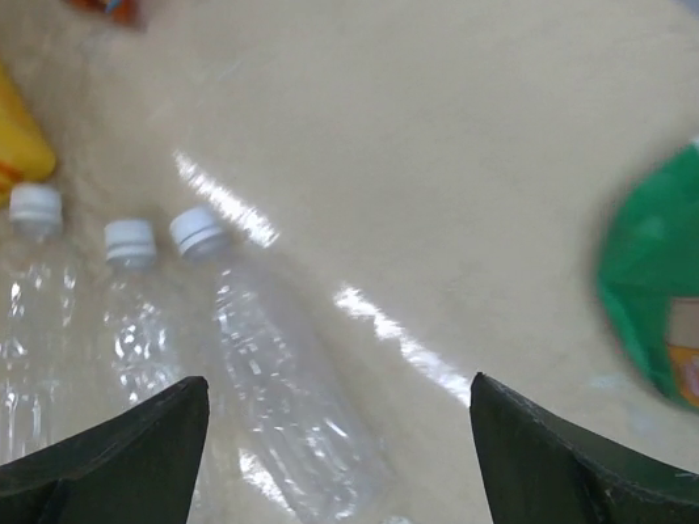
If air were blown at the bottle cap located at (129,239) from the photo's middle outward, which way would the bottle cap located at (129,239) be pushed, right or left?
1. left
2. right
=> 1
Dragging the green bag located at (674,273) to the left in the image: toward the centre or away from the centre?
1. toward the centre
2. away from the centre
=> 1
